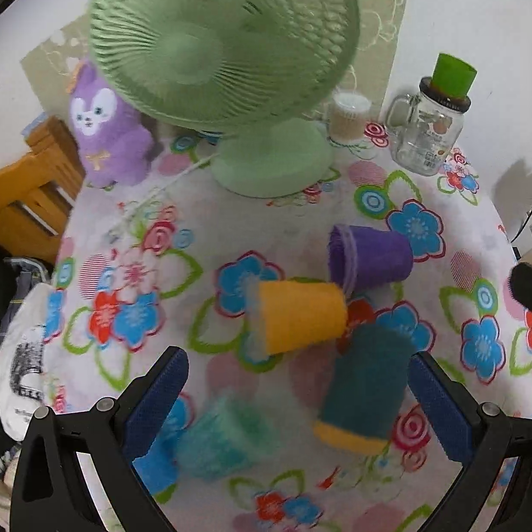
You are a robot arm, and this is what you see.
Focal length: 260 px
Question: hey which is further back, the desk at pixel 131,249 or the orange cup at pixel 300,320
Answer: The desk

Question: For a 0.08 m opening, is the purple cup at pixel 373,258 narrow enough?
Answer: Yep

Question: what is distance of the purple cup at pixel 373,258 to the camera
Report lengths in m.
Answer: 0.229 m

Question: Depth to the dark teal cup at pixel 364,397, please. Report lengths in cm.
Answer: 18.8 cm

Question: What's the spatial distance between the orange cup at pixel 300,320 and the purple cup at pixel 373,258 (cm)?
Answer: 8.6 cm

